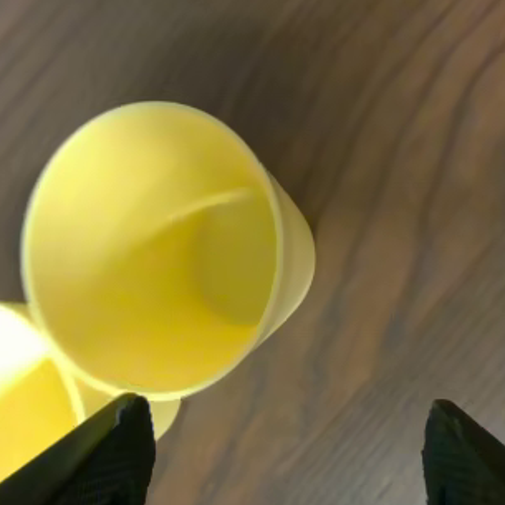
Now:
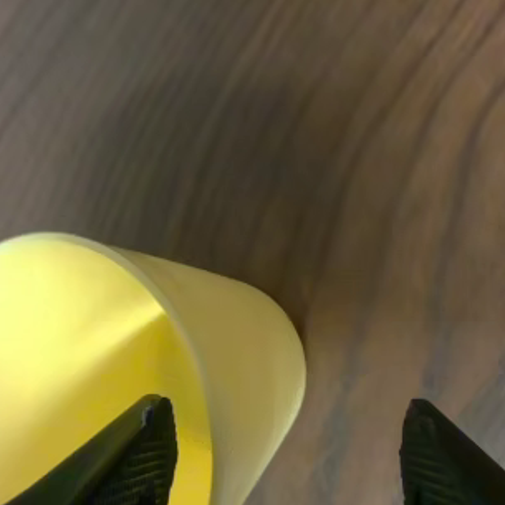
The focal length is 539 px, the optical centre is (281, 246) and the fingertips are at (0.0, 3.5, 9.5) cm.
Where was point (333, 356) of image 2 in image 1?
[338, 252]
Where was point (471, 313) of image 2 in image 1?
[450, 228]
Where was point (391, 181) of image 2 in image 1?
[399, 121]
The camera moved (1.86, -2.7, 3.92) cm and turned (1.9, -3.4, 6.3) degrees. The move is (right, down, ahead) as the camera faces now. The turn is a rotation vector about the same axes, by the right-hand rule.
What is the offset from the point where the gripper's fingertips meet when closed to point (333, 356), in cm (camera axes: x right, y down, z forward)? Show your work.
Same point in image 1: (338, 252)
Lens distortion: small
With the camera's turn undone = (338, 252) rotated by (-1.9, 3.4, -6.3) degrees = (372, 262)
Shift in y = 262 - 356 = -94 px
Pixels from centre = 262 - 246 = 16 px
Depth = (focal length · move down - pixels from centre · move ahead) / shift = (539 · (-2.7) - 16 · 3.92) / (-94) = (-1455.3 - 62.72) / (-94) = -1518.02 / (-94) = 16.1 cm
Right of the camera = (x - centre x) · depth / focal length = (333 - 281) · 16.1 / 539 = 1.6 cm
Down from the camera = (y - centre y) · depth / focal length = (356 - 246) · 16.1 / 539 = 3.3 cm
Offset = (right, down, depth) - fingertips = (1.6, 3.3, 16.1) - (0.0, 3.5, 9.5) = (1.6, -0.2, 6.6) cm
Is that point where the fingertips would close? no
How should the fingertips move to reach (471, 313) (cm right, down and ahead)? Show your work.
Same point in image 1: (450, 228)
Lens distortion: small
With the camera's turn undone = (450, 228) rotated by (-1.9, 3.4, -6.3) degrees = (483, 225)
Shift in y = 225 - 313 = -88 px
Pixels from centre = 225 - 246 = -21 px
Depth = (focal length · move down - pixels from centre · move ahead) / shift = (539 · (-2.7) - (-21) · 3.92) / (-88) = (-1455.3 - (-82.32)) / (-88) = -1372.98 / (-88) = 15.6 cm
Right of the camera = (x - centre x) · depth / focal length = (471 - 281) · 15.6 / 539 = 5.5 cm
Down from the camera = (y - centre y) · depth / focal length = (313 - 246) · 15.6 / 539 = 1.9 cm
Offset = (right, down, depth) - fingertips = (5.5, 1.9, 15.6) - (0.0, 3.5, 9.5) = (5.5, -1.6, 6.1) cm
Is that point where the fingertips would close? no
